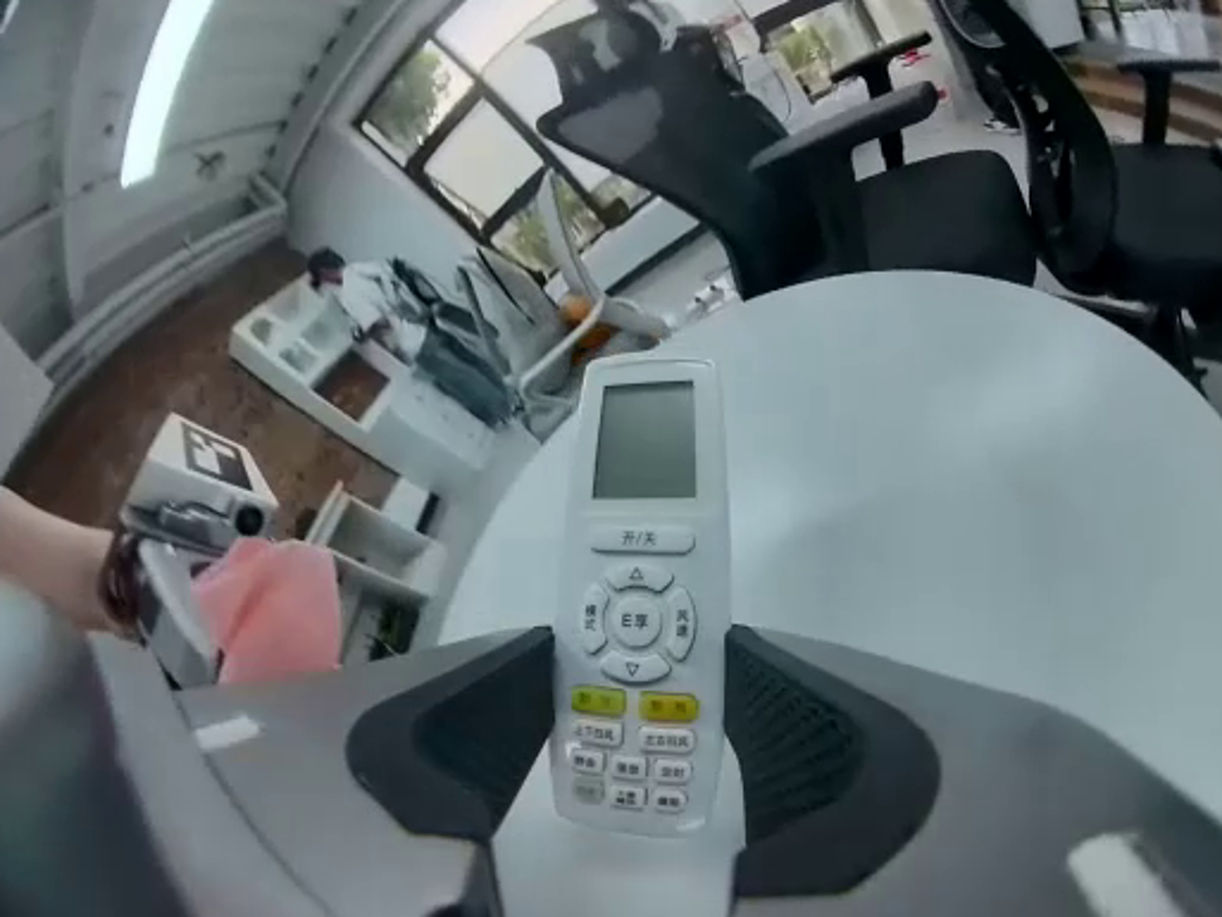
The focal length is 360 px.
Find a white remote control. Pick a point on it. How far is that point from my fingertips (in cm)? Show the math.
Where the fingertips would meet: at (624, 624), depth ≈ 10.7 cm
White remote control: at (644, 587), depth ≈ 9.4 cm
Ahead = object depth - fingertip depth = 9.4 - 10.7 = -1.3 cm
Right of the fingertips ≈ 0.6 cm
Down from the fingertips ≈ -1.7 cm
Distance = √(ahead² + right² + down²) = √((-1.3)² + 0.6² + (-1.7)²) = 2.2 cm
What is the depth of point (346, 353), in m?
2.126
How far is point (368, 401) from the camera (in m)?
2.190
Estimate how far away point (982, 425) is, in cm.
11.6
